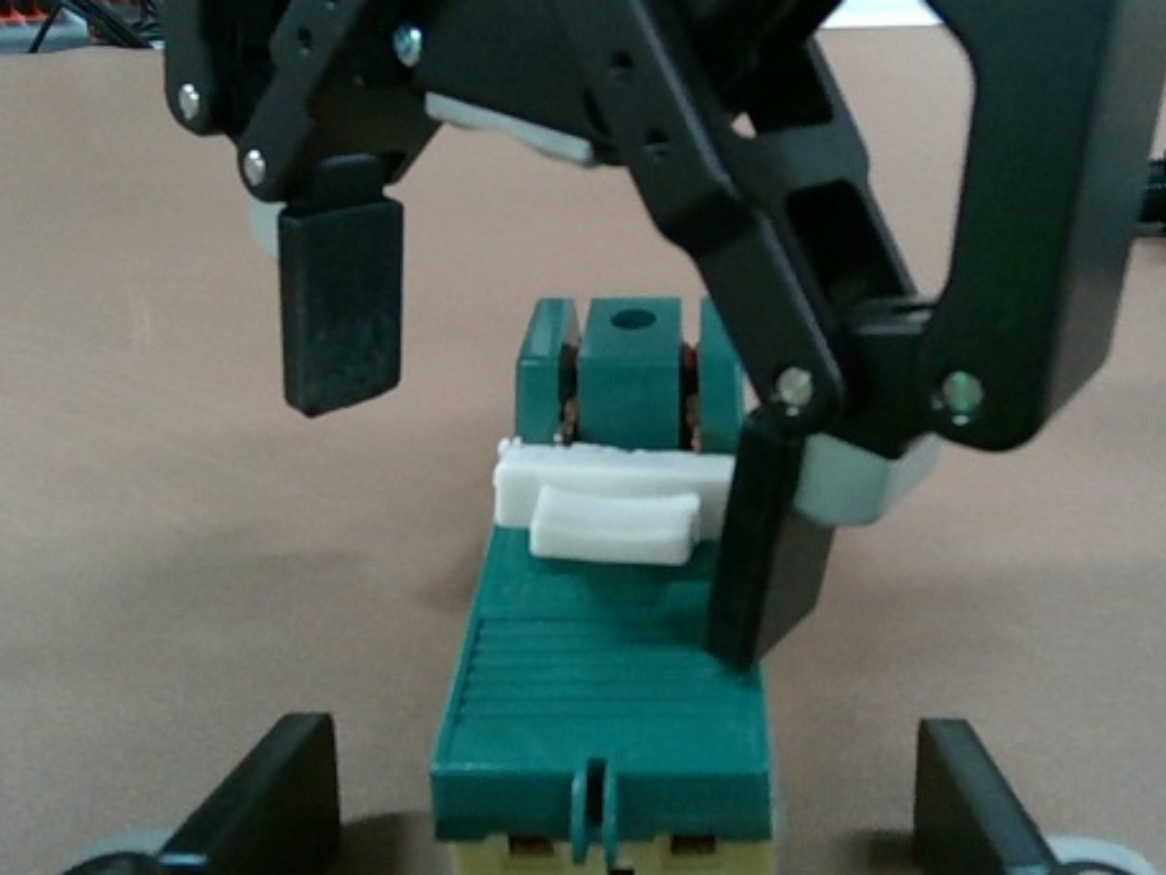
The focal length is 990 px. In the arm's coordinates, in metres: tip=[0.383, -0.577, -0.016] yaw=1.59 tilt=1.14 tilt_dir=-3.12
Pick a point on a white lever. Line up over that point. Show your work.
White lever: at (608, 506)
Where the gripper would land: (629, 775)
Error right in the image ≈ 0.000 m
Error up in the image ≈ 0.004 m
Image right, in the arm's axes = (cos(yaw), sin(yaw)) = (cos(1.59), sin(1.59)) = (-0.019, 1.000)
Image up, in the arm's axes = (-sin(yaw), cos(yaw)) = (-1.000, -0.019)
Move = error right × image right + error up × image up = 0.000 × (-0.019, 1.000) + 0.004 × (-1.000, -0.019) = (-0.004, 0.000) m
Goal = tip + move = (0.383, -0.577) + (-0.004, 0.000) = (0.379, -0.577) m
Distance to move = √((-0.004)² + 0.000²) = 0.004 m
Lined up before the move (within 0.02 m)? 0.004 < 0.02, so yes
